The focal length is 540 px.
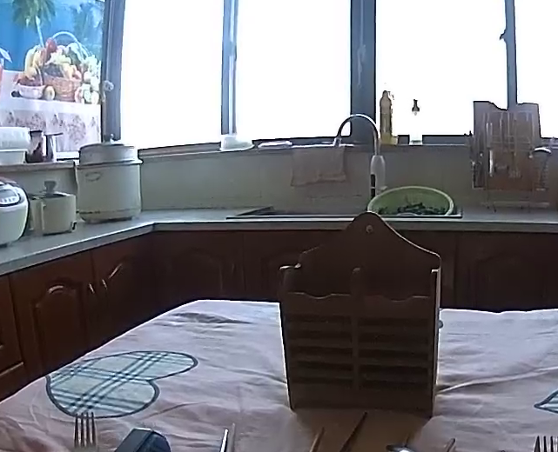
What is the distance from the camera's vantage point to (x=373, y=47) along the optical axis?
235.4 centimetres

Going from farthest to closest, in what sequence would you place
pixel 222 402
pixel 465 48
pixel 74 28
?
1. pixel 74 28
2. pixel 465 48
3. pixel 222 402

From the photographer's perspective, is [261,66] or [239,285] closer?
[239,285]

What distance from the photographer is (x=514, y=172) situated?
1.88 m

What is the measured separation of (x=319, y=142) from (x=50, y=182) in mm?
1209

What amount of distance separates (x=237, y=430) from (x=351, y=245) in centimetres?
21.5

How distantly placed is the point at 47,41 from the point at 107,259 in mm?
1262

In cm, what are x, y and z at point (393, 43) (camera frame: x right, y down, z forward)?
(49.4, -85.4, 233.8)

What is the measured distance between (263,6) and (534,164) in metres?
1.52

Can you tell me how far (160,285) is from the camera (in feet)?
6.43

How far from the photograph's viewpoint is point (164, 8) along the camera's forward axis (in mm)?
2682

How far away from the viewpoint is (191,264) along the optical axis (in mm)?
1907

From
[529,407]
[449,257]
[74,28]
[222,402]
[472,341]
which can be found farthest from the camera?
[74,28]

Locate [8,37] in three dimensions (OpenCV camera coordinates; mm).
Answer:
(-1202, -818, 2009)

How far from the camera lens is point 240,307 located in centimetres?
88.6

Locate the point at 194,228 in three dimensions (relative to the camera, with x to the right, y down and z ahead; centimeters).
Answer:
(-30.0, 0.5, 188.5)

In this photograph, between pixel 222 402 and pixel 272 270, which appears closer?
pixel 222 402

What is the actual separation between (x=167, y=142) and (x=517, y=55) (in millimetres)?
1764

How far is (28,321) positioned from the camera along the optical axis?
4.351 feet

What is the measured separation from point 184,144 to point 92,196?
71.1 cm

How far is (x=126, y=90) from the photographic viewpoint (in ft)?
9.19

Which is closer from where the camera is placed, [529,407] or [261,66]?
[529,407]

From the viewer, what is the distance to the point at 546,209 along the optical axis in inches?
72.85
